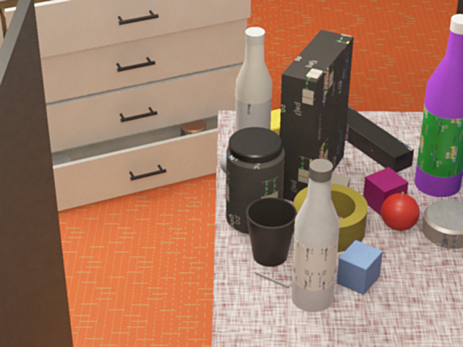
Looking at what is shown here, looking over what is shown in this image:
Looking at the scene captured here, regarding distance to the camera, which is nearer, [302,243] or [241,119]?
[302,243]

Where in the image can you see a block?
[359, 267]

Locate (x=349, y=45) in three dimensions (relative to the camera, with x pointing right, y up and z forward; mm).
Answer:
(186, 201, 1649)

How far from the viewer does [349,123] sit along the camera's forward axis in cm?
181.2

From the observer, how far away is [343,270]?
1502 mm

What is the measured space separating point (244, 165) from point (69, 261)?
1.265 m

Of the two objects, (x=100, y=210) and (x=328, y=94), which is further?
(x=100, y=210)

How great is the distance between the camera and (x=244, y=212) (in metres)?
1.586

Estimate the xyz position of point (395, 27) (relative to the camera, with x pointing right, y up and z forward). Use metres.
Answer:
(0.588, 0.523, 3.765)

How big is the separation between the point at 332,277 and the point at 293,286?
0.193ft

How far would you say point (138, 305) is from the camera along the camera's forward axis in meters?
2.569

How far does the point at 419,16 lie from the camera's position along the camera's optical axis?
384.0 centimetres

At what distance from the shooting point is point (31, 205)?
1784 mm

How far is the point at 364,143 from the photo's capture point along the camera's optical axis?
5.859 feet

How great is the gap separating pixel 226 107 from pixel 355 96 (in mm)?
583

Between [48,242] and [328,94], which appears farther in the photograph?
[48,242]

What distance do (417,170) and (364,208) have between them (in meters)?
0.163

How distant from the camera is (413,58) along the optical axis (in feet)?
11.759
